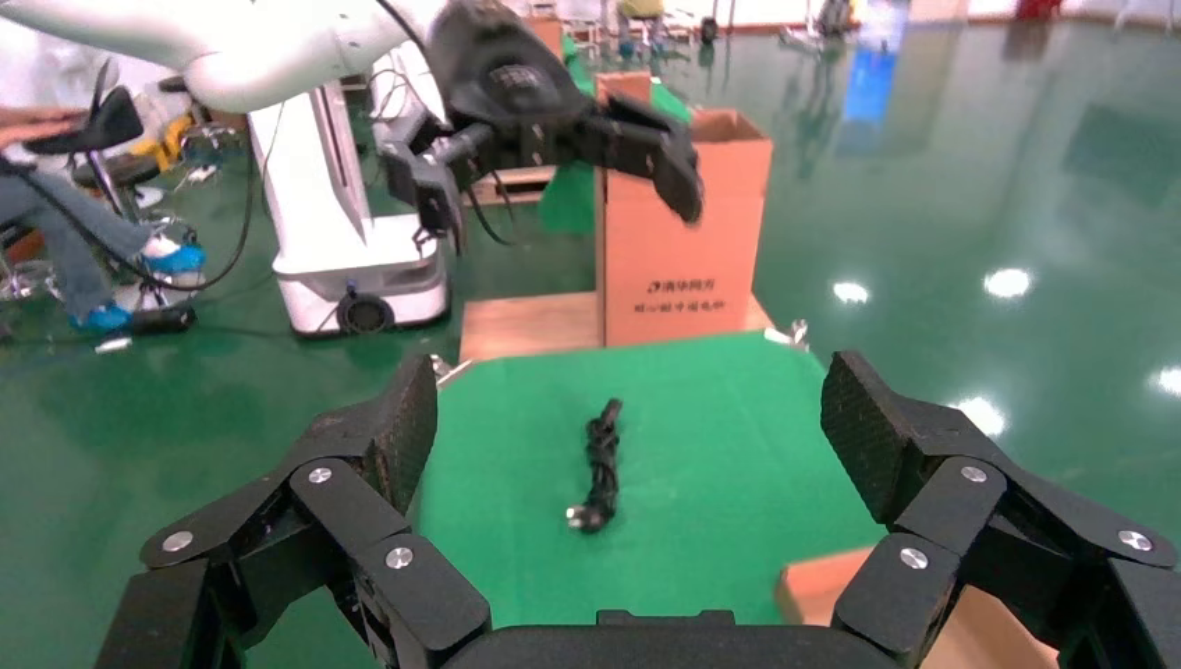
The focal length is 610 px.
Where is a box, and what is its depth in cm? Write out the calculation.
Location: (674, 265)
Edge pixels: (600, 228), (760, 226)
Apparent size = √((760 − 600)² + (228 − 226)²) = 160 px
Real size ≈ 42.1 cm
Distance from the camera = focal length × real size / apparent size = 610 × 42.1 / 160 = 160.5 cm
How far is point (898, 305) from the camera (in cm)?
226.3
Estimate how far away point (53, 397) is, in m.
2.14
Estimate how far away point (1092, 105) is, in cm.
411.5
